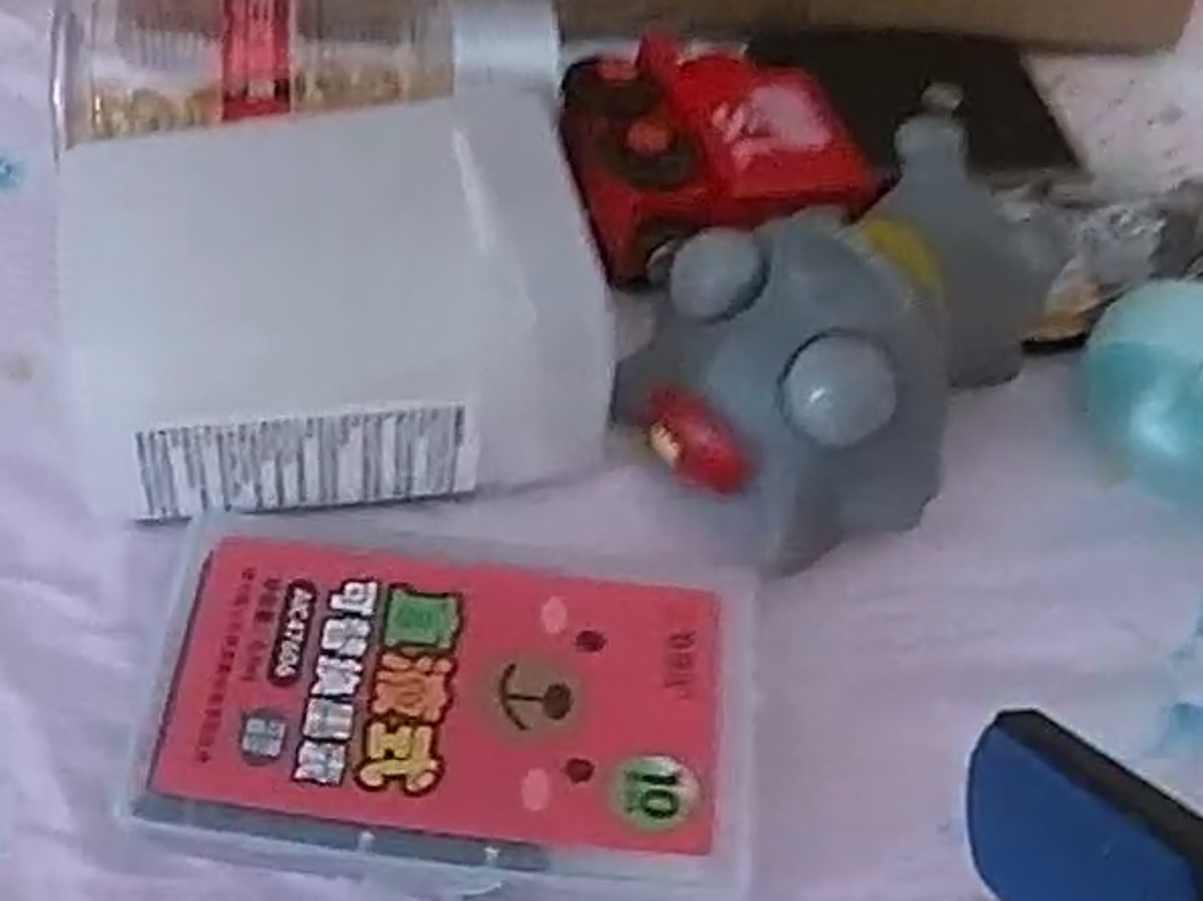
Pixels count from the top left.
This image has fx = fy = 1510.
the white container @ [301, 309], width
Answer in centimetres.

~8.0 centimetres

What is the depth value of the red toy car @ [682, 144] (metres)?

~0.268 metres

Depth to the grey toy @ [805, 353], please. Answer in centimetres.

~22.3 centimetres

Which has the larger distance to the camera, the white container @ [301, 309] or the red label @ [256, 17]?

The red label

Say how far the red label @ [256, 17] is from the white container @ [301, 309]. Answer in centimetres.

~6.9 centimetres

